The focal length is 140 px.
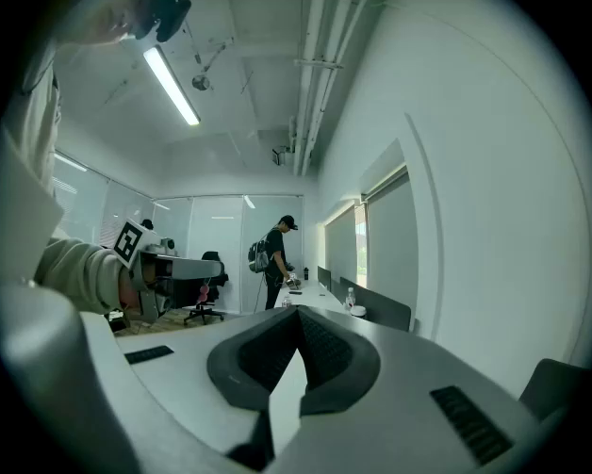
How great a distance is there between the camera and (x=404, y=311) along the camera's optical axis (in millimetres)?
424

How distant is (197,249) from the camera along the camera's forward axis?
2542 millimetres

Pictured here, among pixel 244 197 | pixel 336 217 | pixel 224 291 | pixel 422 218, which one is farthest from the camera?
pixel 244 197

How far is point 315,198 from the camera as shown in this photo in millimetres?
2802

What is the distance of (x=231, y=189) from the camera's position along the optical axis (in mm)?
2772

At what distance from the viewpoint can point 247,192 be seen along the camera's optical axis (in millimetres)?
2776

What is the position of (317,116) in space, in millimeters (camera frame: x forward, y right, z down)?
(1438, 255, -1489)

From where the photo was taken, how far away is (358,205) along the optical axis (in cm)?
133.4

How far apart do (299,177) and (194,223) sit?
2404 mm

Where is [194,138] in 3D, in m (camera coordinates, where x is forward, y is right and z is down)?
(2.837, -2.651, -2.564)

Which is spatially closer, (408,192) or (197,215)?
(408,192)

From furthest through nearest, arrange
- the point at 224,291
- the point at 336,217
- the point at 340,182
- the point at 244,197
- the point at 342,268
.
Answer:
the point at 244,197
the point at 224,291
the point at 336,217
the point at 342,268
the point at 340,182

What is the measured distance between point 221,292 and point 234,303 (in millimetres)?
337

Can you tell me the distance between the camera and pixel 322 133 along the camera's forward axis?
2.289m

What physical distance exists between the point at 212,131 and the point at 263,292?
3721 millimetres

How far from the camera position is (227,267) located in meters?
2.535

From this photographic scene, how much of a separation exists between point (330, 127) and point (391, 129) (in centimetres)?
160.1

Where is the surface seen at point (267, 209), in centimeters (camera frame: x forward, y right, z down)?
(275.0, -56.7, -54.0)

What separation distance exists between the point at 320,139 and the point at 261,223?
2048mm

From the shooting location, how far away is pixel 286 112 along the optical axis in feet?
7.305

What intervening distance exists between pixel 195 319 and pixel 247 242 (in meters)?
1.706

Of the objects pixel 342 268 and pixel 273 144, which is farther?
pixel 273 144

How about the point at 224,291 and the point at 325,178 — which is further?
the point at 224,291
